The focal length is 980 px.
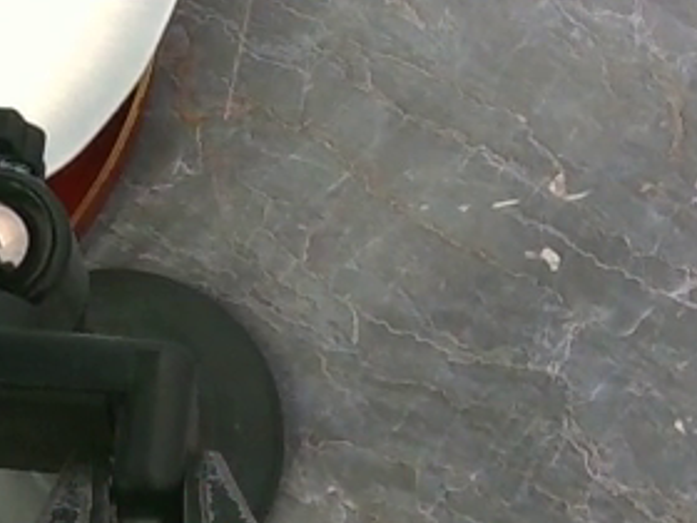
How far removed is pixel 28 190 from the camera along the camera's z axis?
6.06 inches

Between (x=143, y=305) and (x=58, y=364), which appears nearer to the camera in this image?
(x=58, y=364)

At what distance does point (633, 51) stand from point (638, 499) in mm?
149

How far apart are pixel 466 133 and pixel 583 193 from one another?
0.141 feet

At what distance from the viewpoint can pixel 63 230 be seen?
153 mm

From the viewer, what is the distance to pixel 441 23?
36.2 centimetres

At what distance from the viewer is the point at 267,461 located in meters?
0.307

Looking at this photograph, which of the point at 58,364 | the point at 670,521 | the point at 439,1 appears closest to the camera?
the point at 58,364

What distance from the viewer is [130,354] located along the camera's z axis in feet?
0.424

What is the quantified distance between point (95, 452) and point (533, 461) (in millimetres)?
198

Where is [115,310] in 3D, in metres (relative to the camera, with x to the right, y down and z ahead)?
(-0.079, 0.016, 0.323)

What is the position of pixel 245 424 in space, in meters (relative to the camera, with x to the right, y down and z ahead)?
(-0.033, 0.052, 0.309)

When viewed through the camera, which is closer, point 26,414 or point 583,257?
point 26,414

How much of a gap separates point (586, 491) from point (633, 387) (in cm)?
3.5

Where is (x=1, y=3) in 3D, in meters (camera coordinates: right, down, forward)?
(-0.127, -0.095, 0.347)

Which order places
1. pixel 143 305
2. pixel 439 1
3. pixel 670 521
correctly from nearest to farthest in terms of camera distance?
pixel 670 521 < pixel 143 305 < pixel 439 1

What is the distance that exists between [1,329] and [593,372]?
226 mm

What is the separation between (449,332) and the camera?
0.324 meters

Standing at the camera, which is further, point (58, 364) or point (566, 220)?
point (566, 220)

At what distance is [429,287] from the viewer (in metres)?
0.330

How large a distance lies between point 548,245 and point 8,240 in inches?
8.55

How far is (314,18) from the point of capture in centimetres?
36.8

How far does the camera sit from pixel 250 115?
0.357 meters
